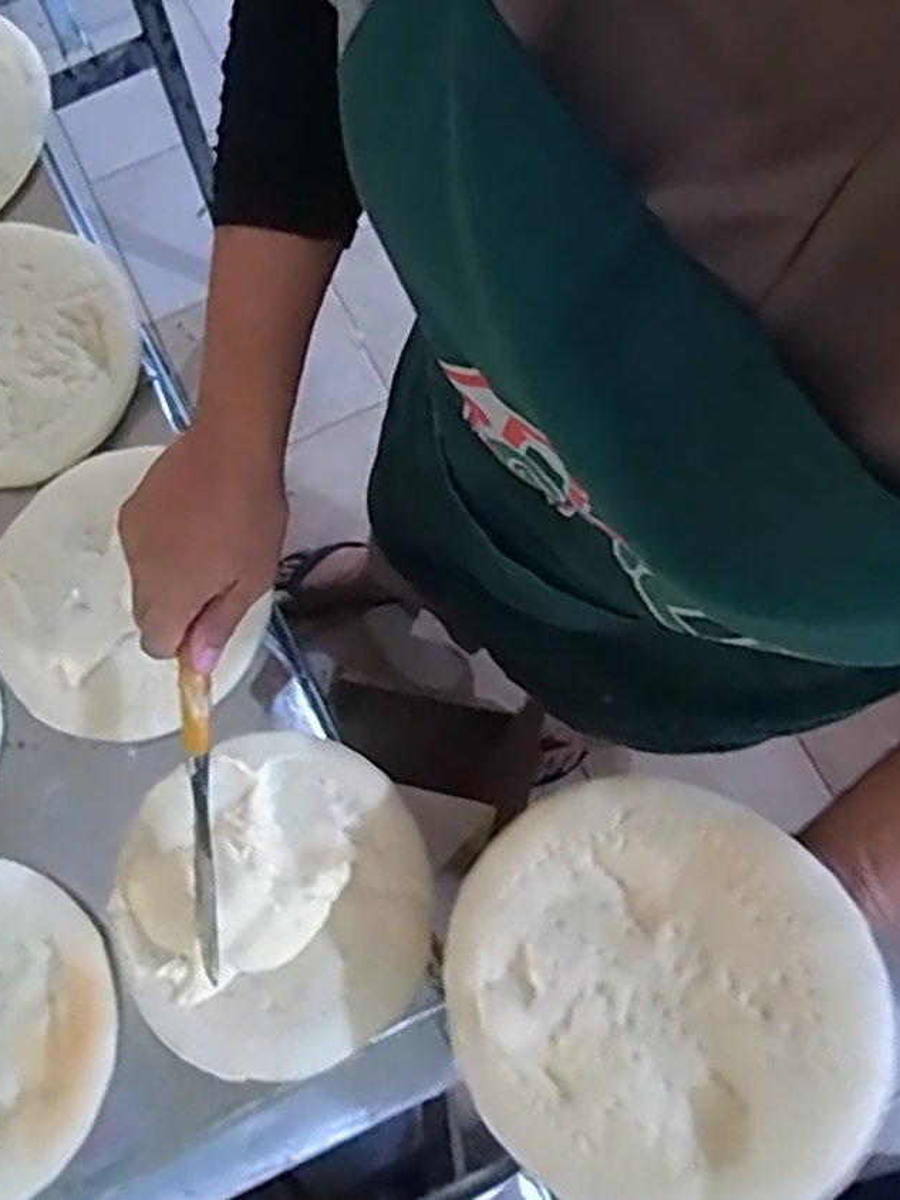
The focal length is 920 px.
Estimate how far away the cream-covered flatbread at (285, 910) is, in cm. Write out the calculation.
Edge pixels: (270, 731), (270, 1082)
Real size: about 21.6 cm
Apparent size = 1082 - 731 = 351 px
Distance = focal length * real size / apparent size = 920 * 21.6 / 351 = 56.6 cm
